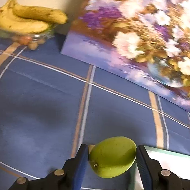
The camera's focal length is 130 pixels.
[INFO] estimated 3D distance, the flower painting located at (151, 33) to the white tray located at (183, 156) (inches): 13.7
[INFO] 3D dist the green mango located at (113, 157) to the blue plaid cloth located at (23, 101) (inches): 7.8
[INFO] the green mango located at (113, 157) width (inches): 1.9
